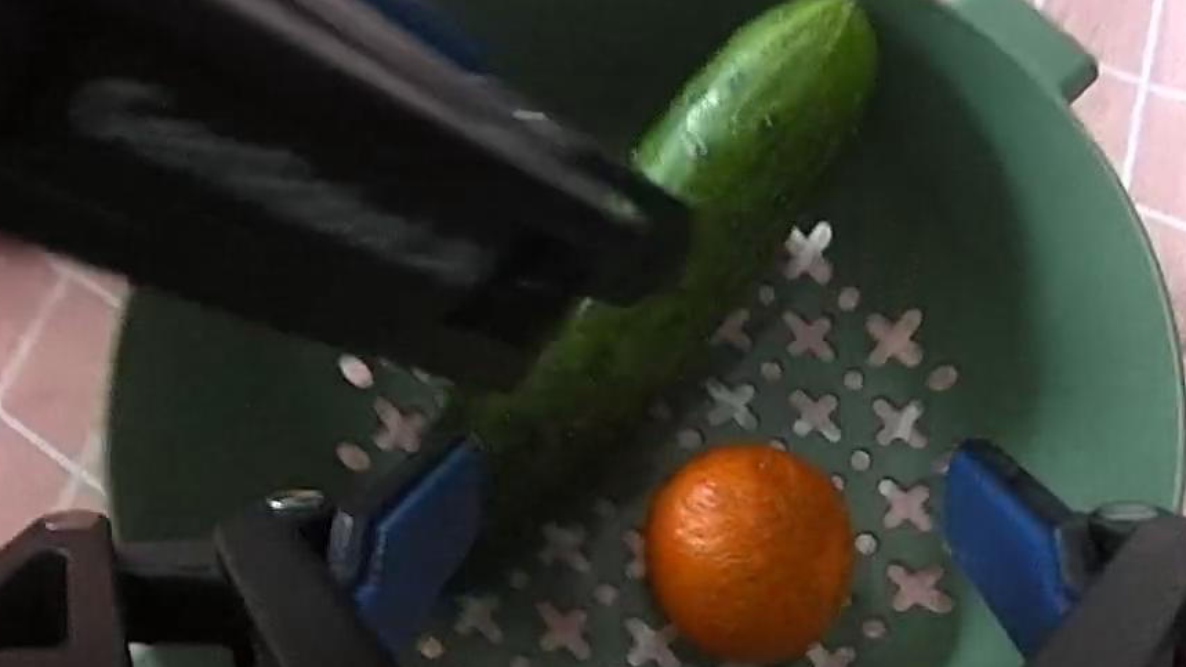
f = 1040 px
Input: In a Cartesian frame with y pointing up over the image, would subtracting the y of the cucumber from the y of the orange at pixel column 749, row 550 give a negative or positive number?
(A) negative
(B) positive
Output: A
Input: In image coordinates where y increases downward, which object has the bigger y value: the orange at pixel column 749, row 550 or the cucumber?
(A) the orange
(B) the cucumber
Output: A
